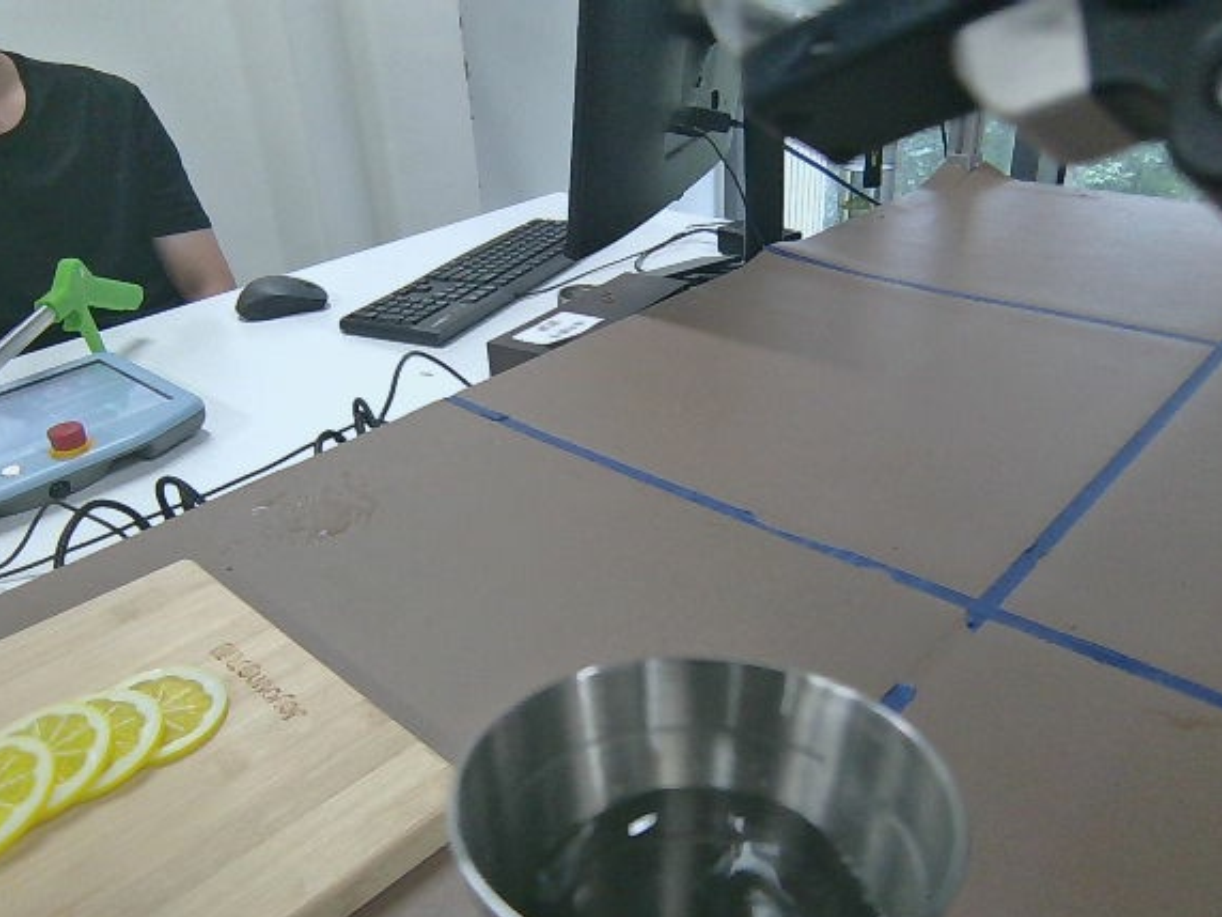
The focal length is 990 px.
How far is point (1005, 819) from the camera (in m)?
0.36
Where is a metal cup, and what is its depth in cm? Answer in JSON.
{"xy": [644, 909], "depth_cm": 16.2}
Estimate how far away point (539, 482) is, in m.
0.60
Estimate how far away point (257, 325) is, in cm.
117.1
